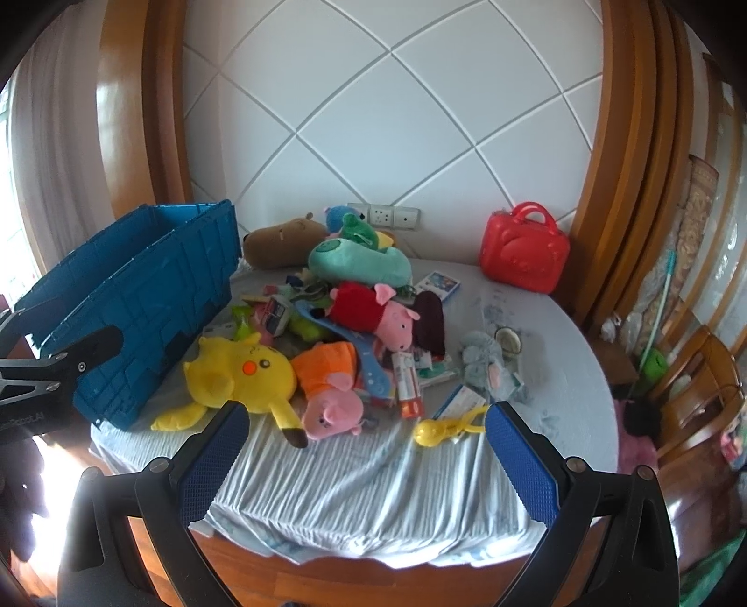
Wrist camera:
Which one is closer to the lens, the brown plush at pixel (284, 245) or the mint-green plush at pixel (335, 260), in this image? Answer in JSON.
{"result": "mint-green plush"}

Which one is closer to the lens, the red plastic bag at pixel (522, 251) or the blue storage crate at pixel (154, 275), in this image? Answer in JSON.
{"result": "blue storage crate"}

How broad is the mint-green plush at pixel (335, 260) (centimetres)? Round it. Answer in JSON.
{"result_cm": 8}

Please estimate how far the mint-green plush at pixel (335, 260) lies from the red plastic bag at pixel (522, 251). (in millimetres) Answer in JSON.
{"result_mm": 610}

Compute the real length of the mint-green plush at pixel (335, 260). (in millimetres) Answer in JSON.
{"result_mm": 235}

